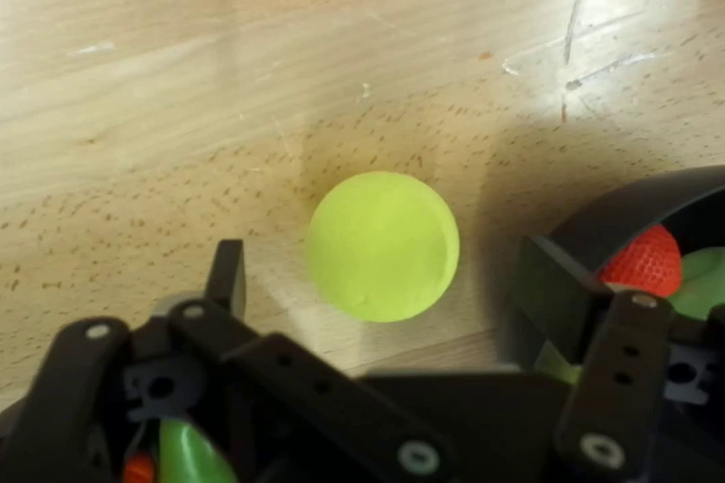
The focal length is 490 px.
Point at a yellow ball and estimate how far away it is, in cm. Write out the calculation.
Location: (381, 247)
Edge pixels: (306, 242), (459, 251)
Size in pixels = √((459 − 306)² + (251 − 242)²) = 153 px
Real size ≈ 5.7 cm
Distance from the camera = focal length × real size / size in pixels = 490 × 5.7 / 153 = 18.3 cm
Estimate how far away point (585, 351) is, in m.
0.126
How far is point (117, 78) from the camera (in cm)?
19.3
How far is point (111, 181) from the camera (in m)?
0.207
